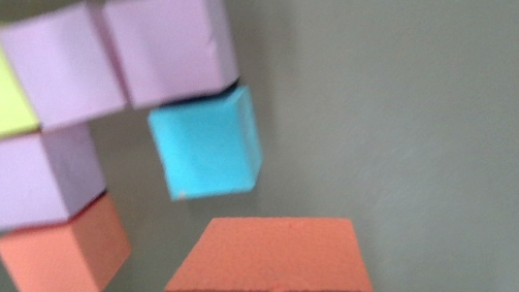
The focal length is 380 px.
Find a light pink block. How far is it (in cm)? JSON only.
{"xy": [171, 32], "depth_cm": 22.4}
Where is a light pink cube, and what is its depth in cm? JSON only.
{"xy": [46, 175], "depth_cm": 25.4}
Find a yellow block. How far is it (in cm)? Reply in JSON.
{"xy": [12, 114], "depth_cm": 23.6}
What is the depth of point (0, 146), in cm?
24.5
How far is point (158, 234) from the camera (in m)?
0.336
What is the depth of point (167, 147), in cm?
24.9
